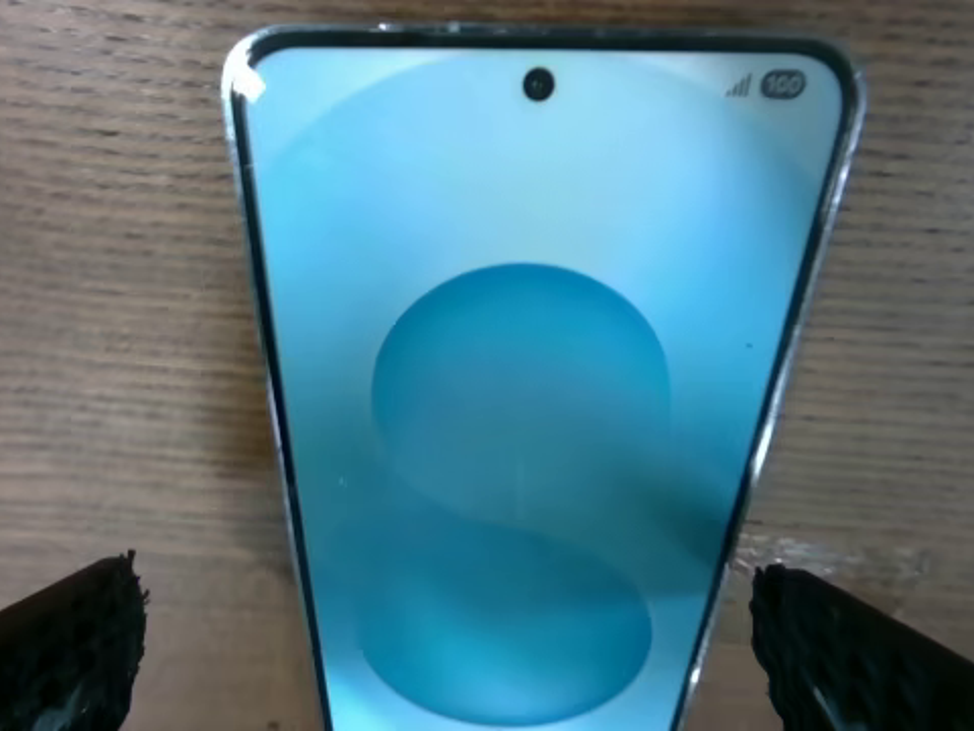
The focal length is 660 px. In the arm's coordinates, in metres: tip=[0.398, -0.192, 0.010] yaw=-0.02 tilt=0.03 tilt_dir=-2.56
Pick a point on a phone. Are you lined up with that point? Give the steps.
Phone: pixel (538, 200)
Spot straight below the gripper: (457, 556)
Offset right in the picture ≈ 0.009 m
Offset up in the picture ≈ 0.055 m
Picture right, in the arm's axes = (cos(yaw), sin(yaw)) = (cos(-0.02), sin(-0.02)) = (1.000, -0.020)
Picture up, in the arm's axes = (-sin(yaw), cos(yaw)) = (0.020, 1.000)
Move = offset right * picture right + offset up * picture up = 0.009 * (1.000, -0.020) + 0.055 * (0.020, 1.000) = (0.010, 0.055) m
Goal = tip + move = (0.398, -0.192) + (0.010, 0.055) = (0.408, -0.137) m
Length of the move = sqrt(0.010^2 + 0.055^2) = 0.056 m
Lined up (within 0.02 m)? 0.056 >= 0.02, so no
